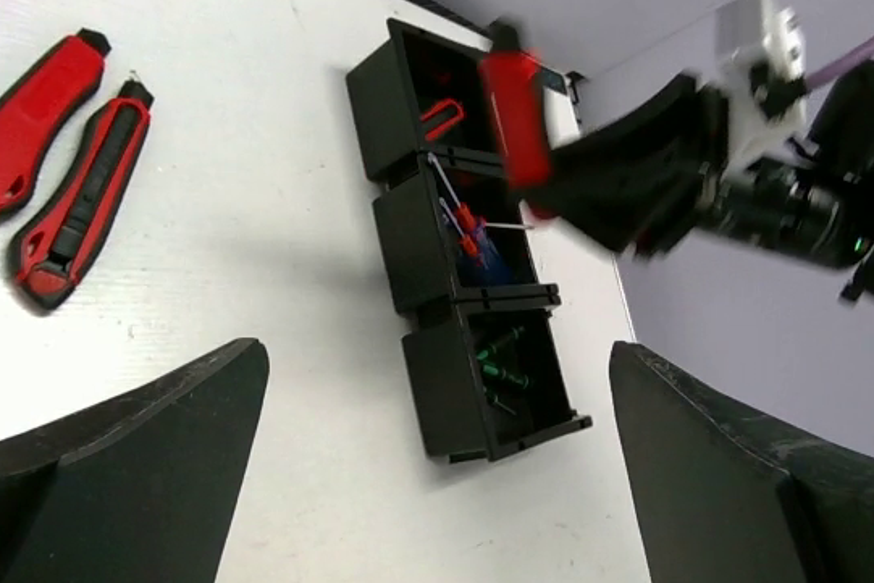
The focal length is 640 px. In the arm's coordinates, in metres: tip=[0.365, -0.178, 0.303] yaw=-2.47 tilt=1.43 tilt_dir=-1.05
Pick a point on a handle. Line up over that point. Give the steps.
Handle: pixel (52, 254)
Where the gripper would land: (53, 493)
Gap right in the image: about -0.039 m
Gap up in the image: about 0.119 m
Image right, in the arm's axes = (cos(yaw), sin(yaw)) = (cos(-2.47), sin(-2.47)) = (-0.783, -0.622)
Image up, in the arm's axes = (-sin(yaw), cos(yaw)) = (0.622, -0.783)
Move = gap right * image right + gap up * image up = -0.039 * (-0.783, -0.622) + 0.119 * (0.622, -0.783) = (0.105, -0.069) m
Goal = tip + move = (0.365, -0.178) + (0.105, -0.069) = (0.470, -0.247) m
Length of the move = sqrt(0.105^2 + (-0.069)^2) = 0.126 m
Lined up to begin with (within 0.02 m)? 0.126 >= 0.02, so no
